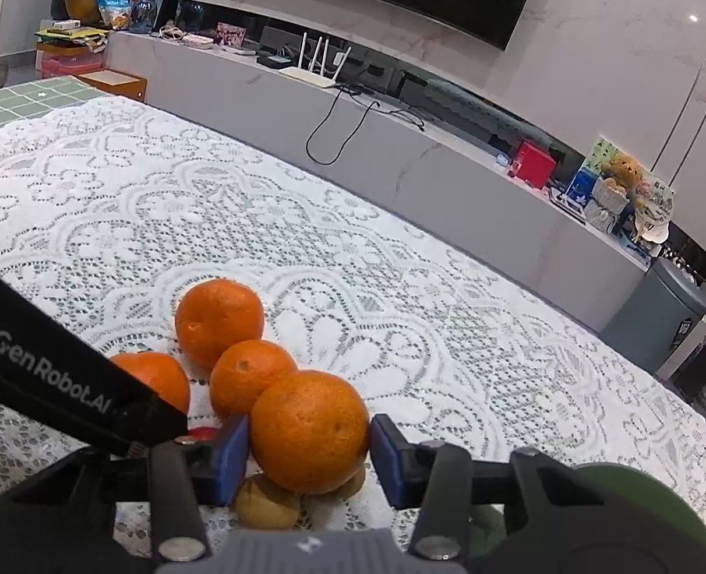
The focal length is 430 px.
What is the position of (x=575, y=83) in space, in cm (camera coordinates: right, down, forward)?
(81.8, -74.6, 131.2)

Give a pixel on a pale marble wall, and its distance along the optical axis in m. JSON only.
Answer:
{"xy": [637, 44], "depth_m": 1.147}

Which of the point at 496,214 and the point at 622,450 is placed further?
the point at 496,214

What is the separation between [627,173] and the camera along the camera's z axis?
4.358 ft

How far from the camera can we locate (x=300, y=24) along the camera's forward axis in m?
1.534

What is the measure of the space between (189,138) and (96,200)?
181 millimetres

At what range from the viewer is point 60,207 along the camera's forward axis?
276 millimetres

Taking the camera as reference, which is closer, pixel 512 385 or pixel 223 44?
pixel 512 385

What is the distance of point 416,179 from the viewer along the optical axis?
56.79 inches

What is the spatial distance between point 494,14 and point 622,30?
1.633 ft

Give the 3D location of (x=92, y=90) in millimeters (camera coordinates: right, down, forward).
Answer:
(-367, -296, 505)

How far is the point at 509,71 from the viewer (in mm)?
1382

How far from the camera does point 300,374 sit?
0.478 ft

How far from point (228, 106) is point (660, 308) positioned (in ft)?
5.434

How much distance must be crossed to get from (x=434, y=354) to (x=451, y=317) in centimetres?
5.5

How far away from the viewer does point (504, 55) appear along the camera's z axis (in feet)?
4.462

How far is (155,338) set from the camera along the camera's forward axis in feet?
0.720

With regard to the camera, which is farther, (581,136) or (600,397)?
(581,136)
